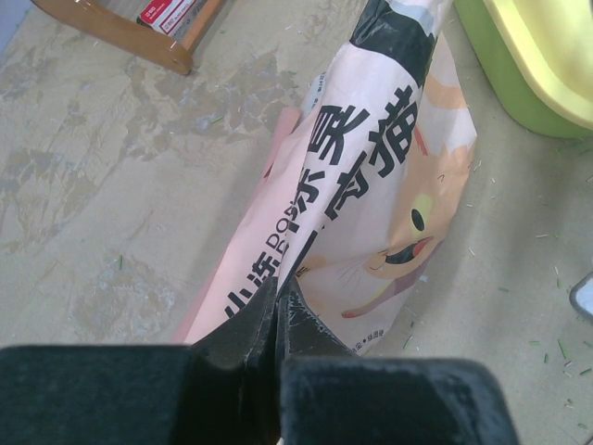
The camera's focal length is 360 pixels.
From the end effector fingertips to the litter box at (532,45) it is 8.8 inches.
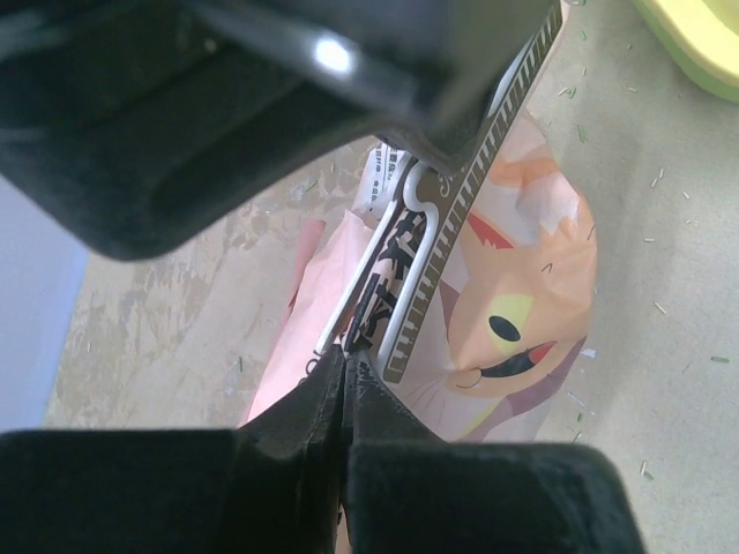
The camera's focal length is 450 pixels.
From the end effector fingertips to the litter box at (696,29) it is 7.4 inches.
